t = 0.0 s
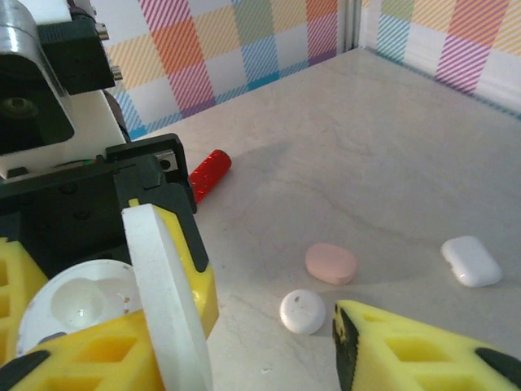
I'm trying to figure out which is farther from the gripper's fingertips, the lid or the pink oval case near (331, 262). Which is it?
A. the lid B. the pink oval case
B. the pink oval case
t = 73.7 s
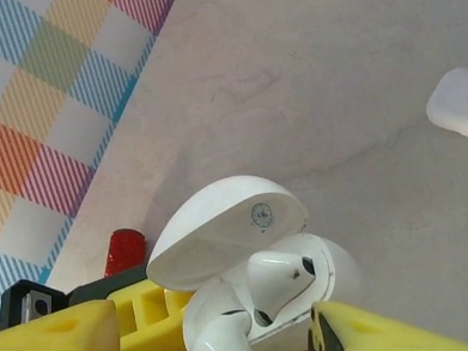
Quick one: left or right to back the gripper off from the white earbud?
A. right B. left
B. left
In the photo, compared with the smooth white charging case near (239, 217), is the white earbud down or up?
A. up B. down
B. down
